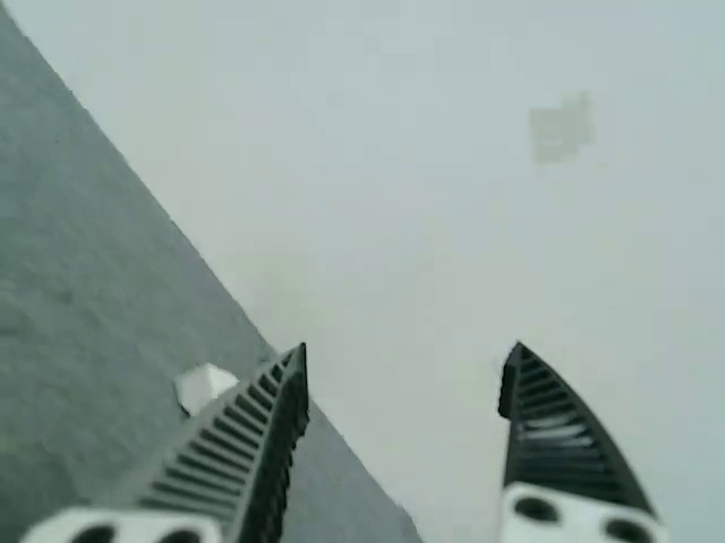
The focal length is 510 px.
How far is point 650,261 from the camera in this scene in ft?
1.794

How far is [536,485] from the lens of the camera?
8.3 cm

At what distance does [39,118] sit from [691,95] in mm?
517

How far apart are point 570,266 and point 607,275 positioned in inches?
1.88

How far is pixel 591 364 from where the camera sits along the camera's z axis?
0.626m

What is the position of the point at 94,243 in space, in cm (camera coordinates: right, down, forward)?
(-17.3, -1.9, 33.4)

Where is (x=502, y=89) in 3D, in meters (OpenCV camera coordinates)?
(0.119, -0.154, 0.430)

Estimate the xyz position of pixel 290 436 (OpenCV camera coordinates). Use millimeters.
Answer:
(-15, 35, 109)

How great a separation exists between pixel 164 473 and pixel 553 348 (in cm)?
58.4

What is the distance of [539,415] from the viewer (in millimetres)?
101

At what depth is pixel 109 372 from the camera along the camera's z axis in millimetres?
295

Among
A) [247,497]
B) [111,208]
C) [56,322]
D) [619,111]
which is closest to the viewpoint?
[247,497]

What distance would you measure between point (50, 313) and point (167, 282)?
5.26 inches

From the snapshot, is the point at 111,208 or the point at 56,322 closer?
the point at 56,322

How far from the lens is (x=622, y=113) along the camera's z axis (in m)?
0.452

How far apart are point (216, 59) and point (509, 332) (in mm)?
409

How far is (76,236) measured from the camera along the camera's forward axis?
319 millimetres

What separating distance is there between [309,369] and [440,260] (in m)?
0.195

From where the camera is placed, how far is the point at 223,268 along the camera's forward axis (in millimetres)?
496

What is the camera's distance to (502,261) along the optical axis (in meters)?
0.526

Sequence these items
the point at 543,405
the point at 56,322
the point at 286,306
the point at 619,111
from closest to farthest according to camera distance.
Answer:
the point at 543,405
the point at 56,322
the point at 619,111
the point at 286,306

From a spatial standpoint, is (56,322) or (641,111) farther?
(641,111)
